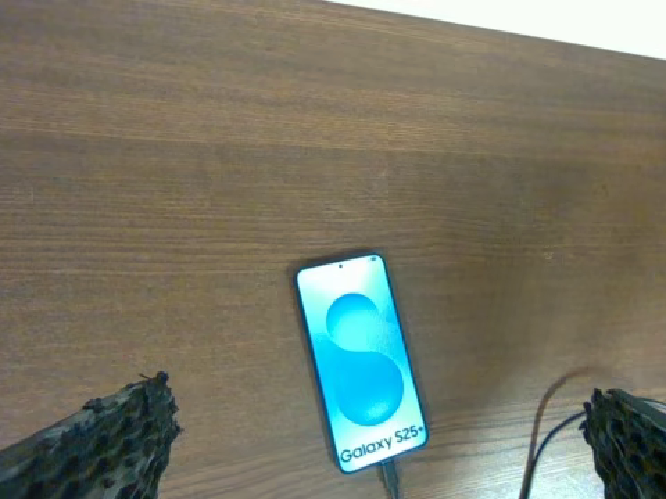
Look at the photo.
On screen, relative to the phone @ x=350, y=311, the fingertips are lower.
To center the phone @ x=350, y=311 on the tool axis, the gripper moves 1.2 inches left and 5.0 inches down.
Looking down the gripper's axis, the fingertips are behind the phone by 8.9 inches.
